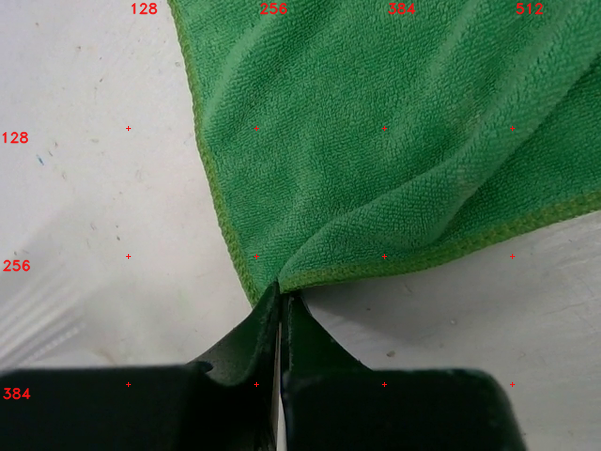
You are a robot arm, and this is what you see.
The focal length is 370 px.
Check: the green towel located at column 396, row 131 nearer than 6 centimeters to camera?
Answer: No.
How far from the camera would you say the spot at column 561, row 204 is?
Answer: About 9.7 centimeters.
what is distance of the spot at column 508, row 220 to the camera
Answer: About 10.4 centimeters.
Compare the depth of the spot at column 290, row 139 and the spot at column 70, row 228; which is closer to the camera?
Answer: The spot at column 290, row 139.
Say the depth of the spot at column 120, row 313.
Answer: About 20.3 centimeters.
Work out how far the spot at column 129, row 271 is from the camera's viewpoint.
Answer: About 18.9 centimeters.
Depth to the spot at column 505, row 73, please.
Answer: About 9.5 centimeters.
